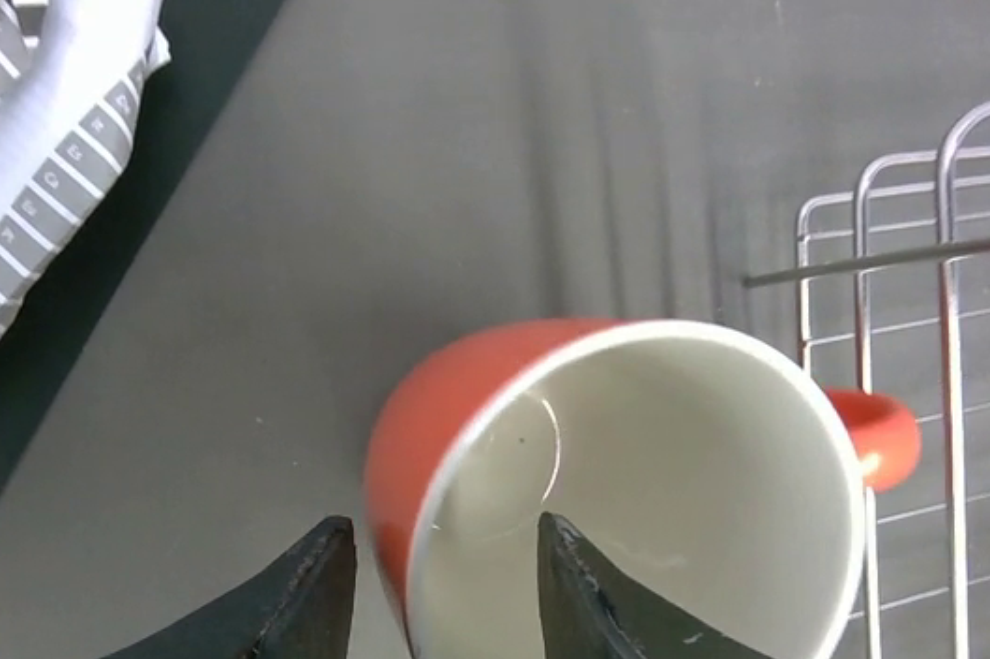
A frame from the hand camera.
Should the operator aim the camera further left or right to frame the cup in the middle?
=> right
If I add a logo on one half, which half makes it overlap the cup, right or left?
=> right
